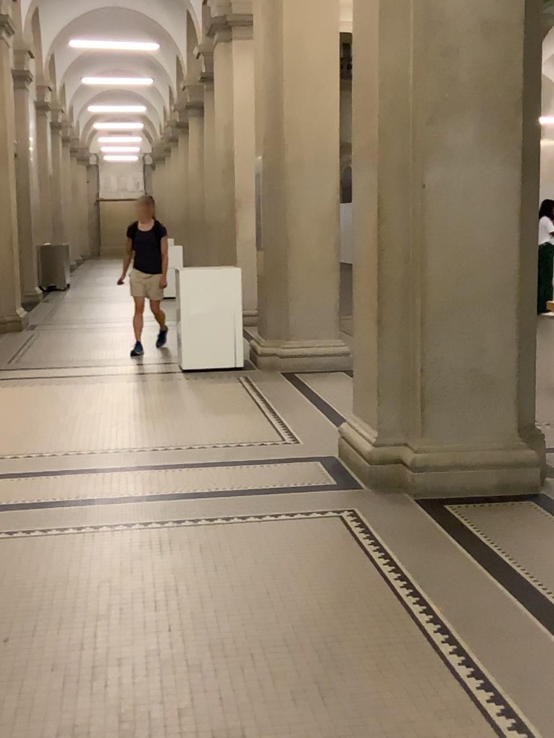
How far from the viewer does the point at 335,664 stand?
3107mm

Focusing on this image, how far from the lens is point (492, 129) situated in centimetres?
479

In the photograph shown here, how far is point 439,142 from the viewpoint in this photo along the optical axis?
477cm

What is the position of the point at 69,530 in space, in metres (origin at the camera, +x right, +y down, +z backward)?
(-0.98, 0.76, -4.40)

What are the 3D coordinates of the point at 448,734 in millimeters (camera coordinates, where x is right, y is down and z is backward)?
(482, 1027, -2701)

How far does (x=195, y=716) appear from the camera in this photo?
9.14ft

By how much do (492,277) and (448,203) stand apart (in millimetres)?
458

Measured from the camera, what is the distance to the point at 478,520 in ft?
14.8

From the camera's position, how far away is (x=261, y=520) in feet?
14.9

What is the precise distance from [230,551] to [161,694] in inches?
49.0

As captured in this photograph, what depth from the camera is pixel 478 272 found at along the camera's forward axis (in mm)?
4875

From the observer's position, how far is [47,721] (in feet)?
9.04

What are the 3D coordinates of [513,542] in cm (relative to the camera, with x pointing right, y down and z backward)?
(105, 77, -421)

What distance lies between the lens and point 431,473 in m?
4.90

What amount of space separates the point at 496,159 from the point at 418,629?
2.56 metres
